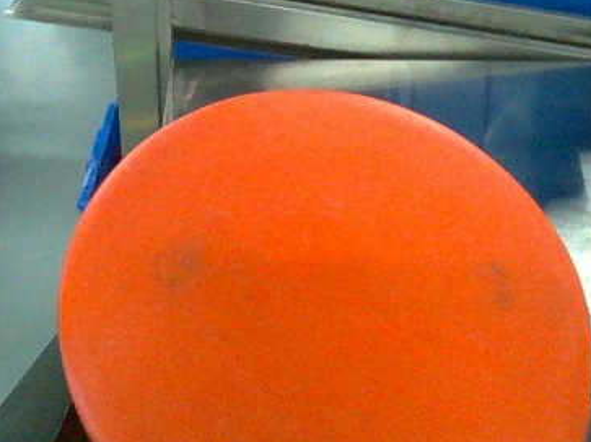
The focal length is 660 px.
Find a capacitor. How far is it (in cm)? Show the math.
Pixel: (326, 316)
Opposite edges: (59, 312), (588, 312)
Span in pixels = 588 − 59 = 529 px
True span ≈ 5.2 cm
Depth = focal length × true span ÷ span in pixels = 660 × 5.2 ÷ 529 = 6.5 cm
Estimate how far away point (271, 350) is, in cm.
6.1
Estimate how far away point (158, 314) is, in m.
0.062
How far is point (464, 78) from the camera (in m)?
0.701
